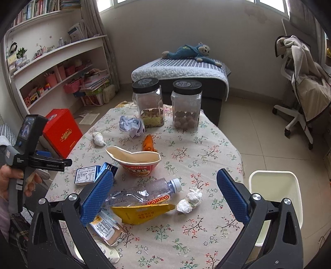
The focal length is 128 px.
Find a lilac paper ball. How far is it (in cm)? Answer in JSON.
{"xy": [132, 124], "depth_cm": 41.1}
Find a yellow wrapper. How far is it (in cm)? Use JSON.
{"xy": [143, 213], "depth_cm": 23.5}
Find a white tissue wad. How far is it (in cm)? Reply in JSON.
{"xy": [190, 201], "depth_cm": 24.4}
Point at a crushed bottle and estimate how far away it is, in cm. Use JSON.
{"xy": [145, 193], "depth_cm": 25.1}
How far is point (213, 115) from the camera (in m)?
0.71
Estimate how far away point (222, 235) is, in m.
0.20
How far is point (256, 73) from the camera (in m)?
0.91
